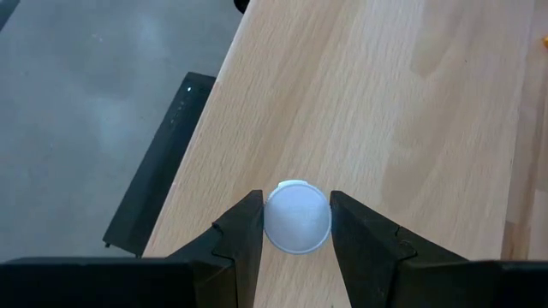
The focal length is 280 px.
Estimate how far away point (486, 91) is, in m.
0.19
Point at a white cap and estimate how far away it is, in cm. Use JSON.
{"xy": [297, 210], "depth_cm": 10.3}
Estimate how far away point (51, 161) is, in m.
1.12
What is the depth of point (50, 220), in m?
1.08
